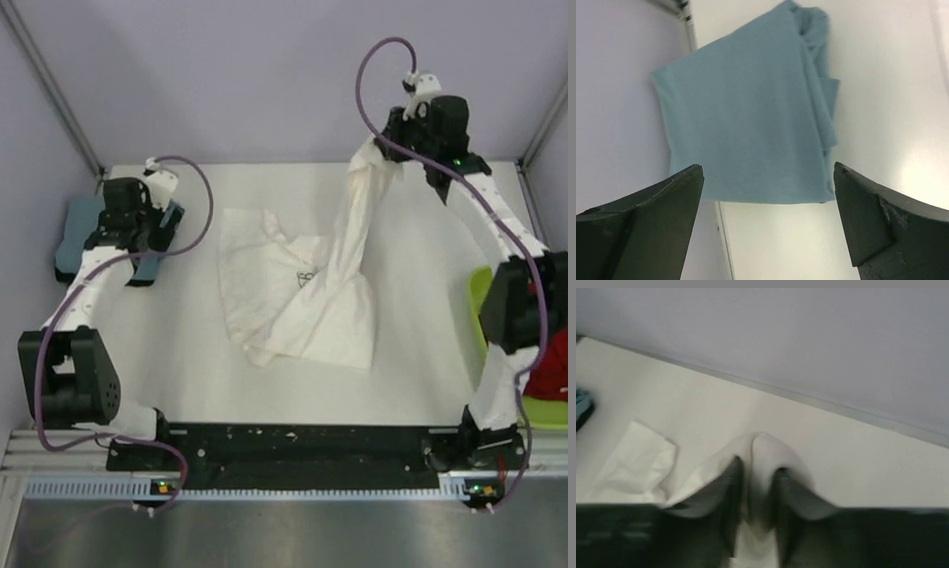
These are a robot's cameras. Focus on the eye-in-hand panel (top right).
Relative to my fingertips, how far to the side is the folded blue-grey t-shirt at [745, 111]? (in inches) Answer: From here, 1.1 inches to the left.
The folded blue-grey t-shirt at [745, 111]: how far in front of the fingers, along the direction the hand points? (in inches) Answer: 5.5 inches from the fingertips.
